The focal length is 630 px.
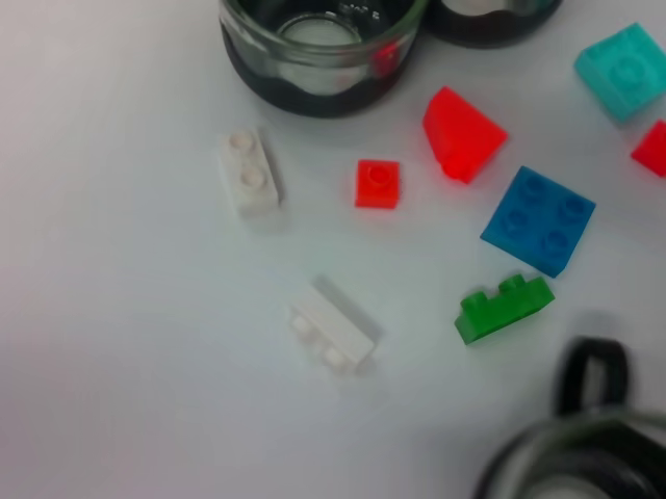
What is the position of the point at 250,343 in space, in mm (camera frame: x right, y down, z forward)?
(-32, 33, 224)

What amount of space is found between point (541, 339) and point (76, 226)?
0.578ft

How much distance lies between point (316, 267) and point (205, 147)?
0.066m

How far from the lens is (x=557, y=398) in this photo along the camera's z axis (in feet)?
0.740

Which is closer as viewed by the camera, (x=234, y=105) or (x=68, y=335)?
(x=68, y=335)

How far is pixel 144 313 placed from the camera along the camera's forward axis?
0.737 feet

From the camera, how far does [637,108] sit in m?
0.264

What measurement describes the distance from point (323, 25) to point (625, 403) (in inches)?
7.39

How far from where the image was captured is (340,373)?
222 millimetres

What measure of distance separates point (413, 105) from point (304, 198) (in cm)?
6.3

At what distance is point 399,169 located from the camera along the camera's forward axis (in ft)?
0.805

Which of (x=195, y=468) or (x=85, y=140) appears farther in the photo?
(x=85, y=140)

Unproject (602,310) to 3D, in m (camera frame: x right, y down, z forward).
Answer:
(0.099, 0.022, 0.239)

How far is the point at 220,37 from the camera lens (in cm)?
26.7

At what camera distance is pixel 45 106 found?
0.819 ft

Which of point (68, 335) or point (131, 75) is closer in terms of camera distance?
point (68, 335)

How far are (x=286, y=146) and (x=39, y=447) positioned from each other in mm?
138

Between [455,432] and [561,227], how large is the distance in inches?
3.45

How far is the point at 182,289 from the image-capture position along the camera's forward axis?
22.8 centimetres

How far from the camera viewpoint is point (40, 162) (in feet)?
0.791

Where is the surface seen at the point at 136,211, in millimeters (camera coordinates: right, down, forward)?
(-76, -15, 237)
